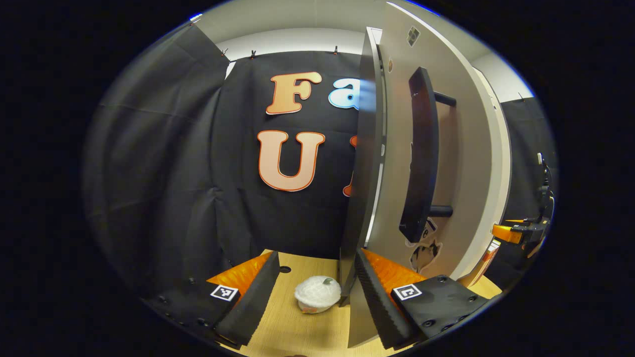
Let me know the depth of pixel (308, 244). 73.4 centimetres
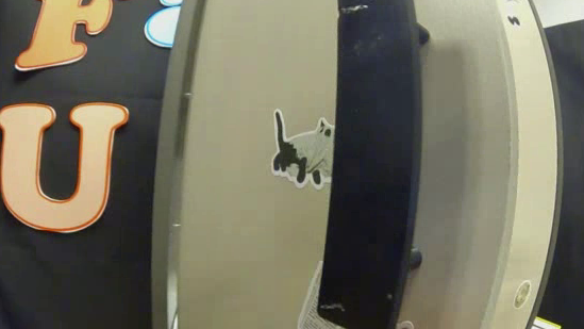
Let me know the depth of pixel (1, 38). 52.7 centimetres
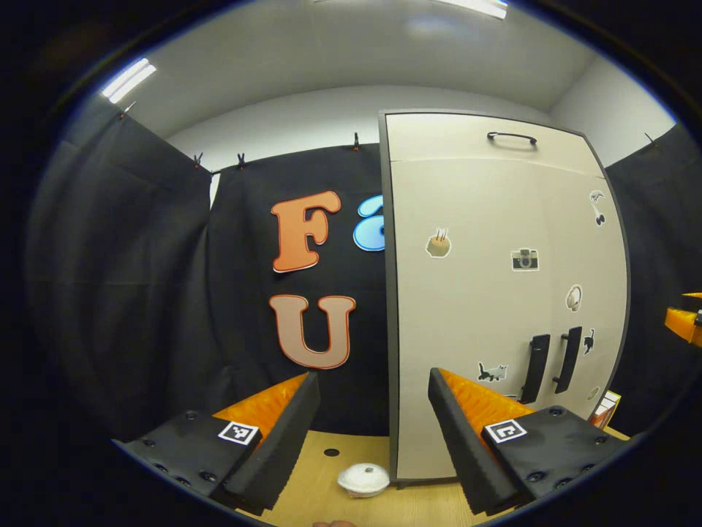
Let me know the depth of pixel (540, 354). 27.7 centimetres
